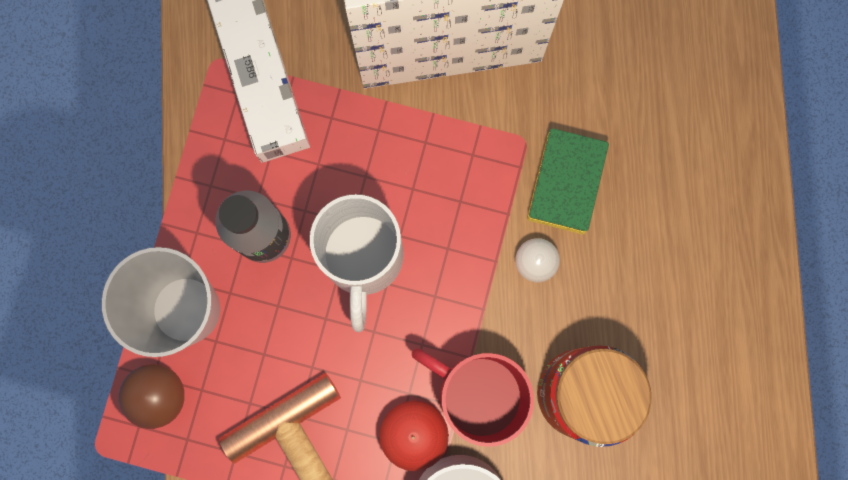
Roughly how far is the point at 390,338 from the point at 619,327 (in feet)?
0.688

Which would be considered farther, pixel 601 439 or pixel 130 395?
pixel 130 395

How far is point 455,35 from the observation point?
864 millimetres

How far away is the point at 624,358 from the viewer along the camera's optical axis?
81.4 centimetres

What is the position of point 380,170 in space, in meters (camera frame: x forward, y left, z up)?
(0.967, 0.041, 0.065)

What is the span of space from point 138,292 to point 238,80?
210 millimetres

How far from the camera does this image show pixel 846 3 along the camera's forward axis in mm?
1899

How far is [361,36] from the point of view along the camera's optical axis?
0.830 m

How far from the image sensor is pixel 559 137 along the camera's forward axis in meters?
0.945

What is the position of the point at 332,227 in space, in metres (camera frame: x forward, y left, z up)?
(0.937, 0.083, 0.011)

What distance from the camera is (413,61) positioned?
917 millimetres

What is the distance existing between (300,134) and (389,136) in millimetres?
88

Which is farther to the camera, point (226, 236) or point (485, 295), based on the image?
point (485, 295)

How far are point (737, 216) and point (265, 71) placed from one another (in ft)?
1.491

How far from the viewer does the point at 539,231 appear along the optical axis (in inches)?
37.77

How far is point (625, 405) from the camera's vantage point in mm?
809

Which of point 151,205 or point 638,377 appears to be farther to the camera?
point 151,205
